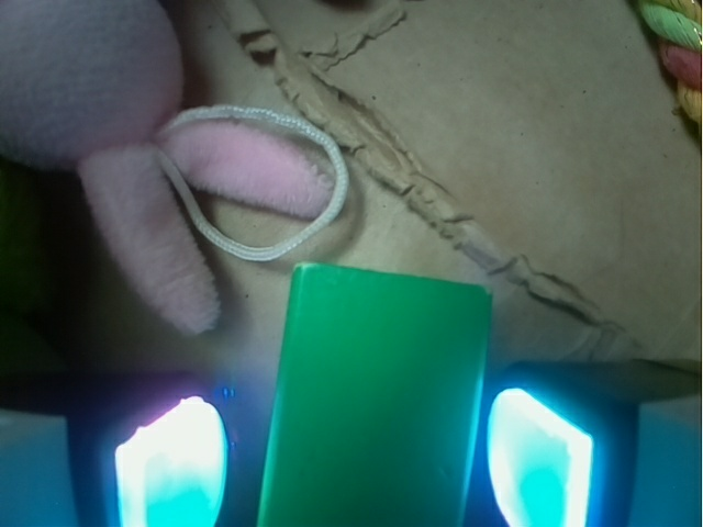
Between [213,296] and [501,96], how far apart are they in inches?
2.91

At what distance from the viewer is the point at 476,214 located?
7.6 centimetres

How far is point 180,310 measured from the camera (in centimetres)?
6.1

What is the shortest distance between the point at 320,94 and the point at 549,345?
71 mm

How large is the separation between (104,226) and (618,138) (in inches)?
4.18

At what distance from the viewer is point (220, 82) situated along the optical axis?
0.243 feet

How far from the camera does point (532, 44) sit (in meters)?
0.078

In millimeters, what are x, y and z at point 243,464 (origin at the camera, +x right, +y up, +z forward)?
(-18, -39, 70)

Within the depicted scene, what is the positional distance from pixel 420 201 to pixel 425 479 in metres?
0.050

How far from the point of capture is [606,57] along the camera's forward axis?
78 millimetres

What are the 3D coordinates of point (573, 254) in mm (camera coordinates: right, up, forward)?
(52, 3, 75)

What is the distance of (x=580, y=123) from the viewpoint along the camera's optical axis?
77 mm

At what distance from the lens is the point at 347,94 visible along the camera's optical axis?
75 millimetres

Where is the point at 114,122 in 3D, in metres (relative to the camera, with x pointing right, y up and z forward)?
(-0.035, 0.023, 0.056)

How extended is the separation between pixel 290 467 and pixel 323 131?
0.194 ft

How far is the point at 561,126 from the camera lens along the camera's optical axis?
77mm

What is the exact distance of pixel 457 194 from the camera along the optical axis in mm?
76

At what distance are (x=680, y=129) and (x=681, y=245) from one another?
2.8 centimetres
